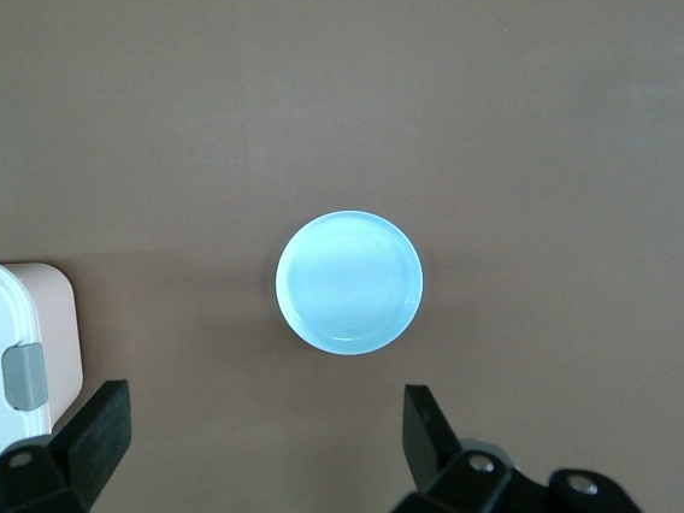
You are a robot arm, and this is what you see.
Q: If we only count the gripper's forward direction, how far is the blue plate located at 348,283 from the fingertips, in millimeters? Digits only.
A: 430
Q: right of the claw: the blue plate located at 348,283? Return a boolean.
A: True
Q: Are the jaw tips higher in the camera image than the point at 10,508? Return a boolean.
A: True
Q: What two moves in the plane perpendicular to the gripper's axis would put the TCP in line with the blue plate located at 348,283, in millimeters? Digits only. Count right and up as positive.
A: [75, -65]
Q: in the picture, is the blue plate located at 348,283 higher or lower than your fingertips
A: Higher
